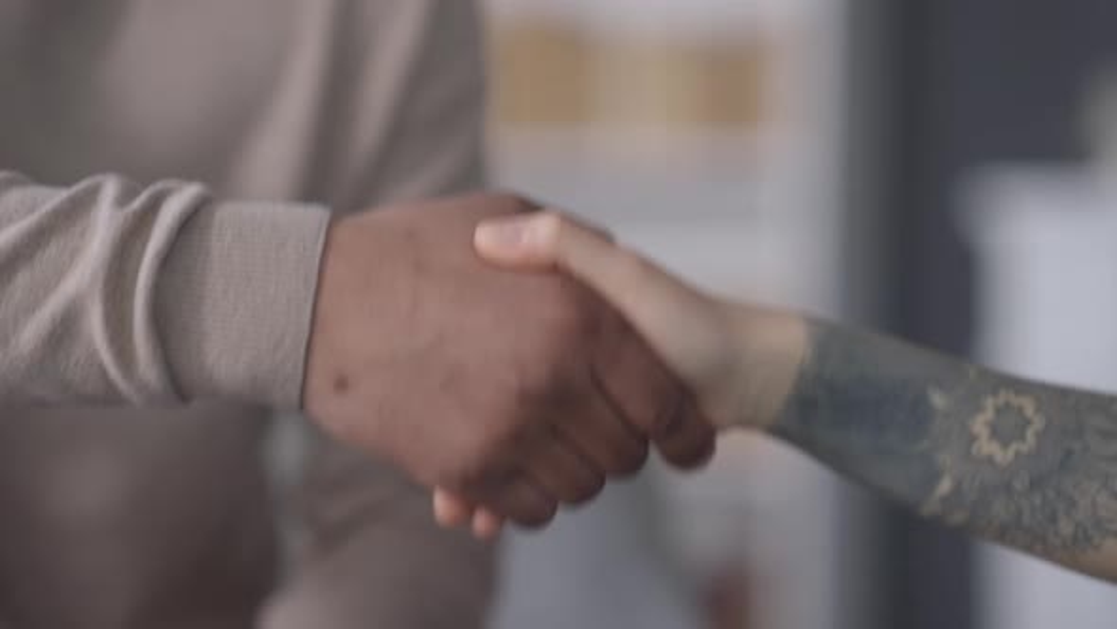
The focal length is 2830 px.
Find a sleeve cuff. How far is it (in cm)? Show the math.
Location: (241, 302)
Endpoints: (220, 398), (264, 203)
Apparent size = sqrt((264 - 220)^2 + (398 - 203)^2) = 200 px
Real size ≈ 9.0 cm
Depth = focal length * real size / apparent size = 2830 * 9.0 / 200 = 127.3 cm
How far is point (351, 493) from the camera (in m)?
1.591
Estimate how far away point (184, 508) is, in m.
1.510
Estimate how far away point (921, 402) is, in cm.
137.2
